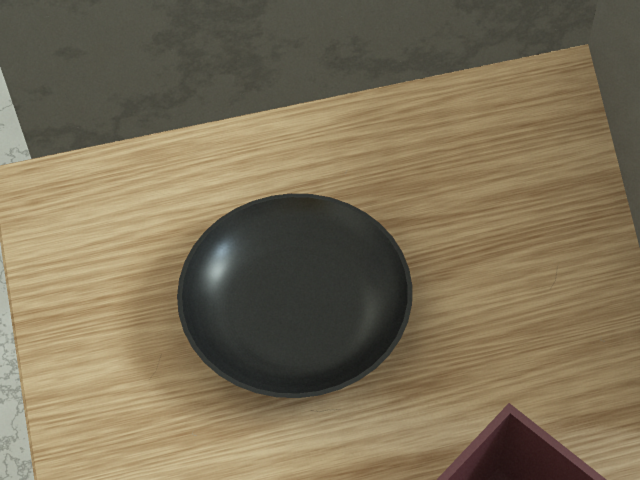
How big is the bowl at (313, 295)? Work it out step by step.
Actual span: about 14.2 cm
Edge pixels: (177, 295), (411, 295)
Span in the image = 411 - 177 = 234 px
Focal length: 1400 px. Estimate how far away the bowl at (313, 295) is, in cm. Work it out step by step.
Depth = focal length * actual span / span in the image = 1400 * 14.2 / 234 = 85.0 cm
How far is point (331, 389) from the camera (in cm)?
81.4
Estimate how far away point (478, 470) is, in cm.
77.1
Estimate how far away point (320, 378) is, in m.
0.83
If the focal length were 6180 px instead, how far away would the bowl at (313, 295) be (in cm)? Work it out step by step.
Depth = focal length * actual span / span in the image = 6180 * 14.2 / 234 = 375.0 cm
